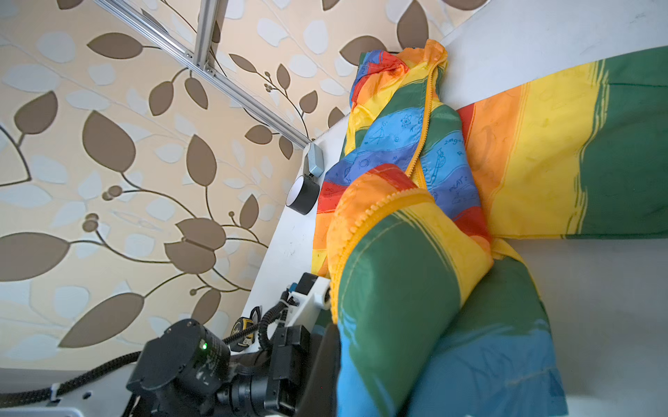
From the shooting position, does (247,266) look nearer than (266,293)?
No

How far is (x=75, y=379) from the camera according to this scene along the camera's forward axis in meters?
0.223

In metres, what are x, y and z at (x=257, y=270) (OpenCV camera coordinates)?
(-0.279, 0.209, 0.771)

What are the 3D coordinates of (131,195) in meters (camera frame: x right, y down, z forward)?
(-0.553, -0.017, 0.613)

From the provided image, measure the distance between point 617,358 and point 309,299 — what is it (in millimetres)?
259

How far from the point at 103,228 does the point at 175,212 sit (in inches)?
5.81

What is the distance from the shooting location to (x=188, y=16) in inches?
24.62

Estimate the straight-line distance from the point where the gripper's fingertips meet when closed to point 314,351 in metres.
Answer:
0.197

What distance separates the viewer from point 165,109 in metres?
0.689

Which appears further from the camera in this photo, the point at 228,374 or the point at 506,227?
the point at 228,374

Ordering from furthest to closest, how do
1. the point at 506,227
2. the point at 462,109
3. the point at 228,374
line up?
the point at 462,109 → the point at 228,374 → the point at 506,227

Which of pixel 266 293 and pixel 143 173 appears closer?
pixel 266 293

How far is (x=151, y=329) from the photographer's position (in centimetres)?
59.5

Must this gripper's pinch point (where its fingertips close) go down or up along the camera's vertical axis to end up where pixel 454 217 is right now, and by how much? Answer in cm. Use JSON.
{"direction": "up", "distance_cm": 3.7}

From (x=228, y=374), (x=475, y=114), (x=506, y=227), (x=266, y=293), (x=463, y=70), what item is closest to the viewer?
(x=506, y=227)

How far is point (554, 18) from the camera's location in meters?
0.276

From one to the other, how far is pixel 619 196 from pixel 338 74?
60.5cm

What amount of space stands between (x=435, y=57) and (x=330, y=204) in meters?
0.274

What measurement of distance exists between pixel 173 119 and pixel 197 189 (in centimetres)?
20.7

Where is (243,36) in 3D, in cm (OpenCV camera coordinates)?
(-26.5, -41.7, 62.4)

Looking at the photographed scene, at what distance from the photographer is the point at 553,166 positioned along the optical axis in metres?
0.202

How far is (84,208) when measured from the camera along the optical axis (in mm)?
559

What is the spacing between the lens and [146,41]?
2.257 ft

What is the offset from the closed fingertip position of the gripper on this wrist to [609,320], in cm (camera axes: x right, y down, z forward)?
(16.8, 1.9, 5.2)

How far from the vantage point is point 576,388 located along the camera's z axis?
145 millimetres

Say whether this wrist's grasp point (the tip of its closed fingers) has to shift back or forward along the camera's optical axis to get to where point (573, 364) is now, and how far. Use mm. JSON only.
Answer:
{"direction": "forward", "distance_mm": 55}

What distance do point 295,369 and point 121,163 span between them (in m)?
0.697
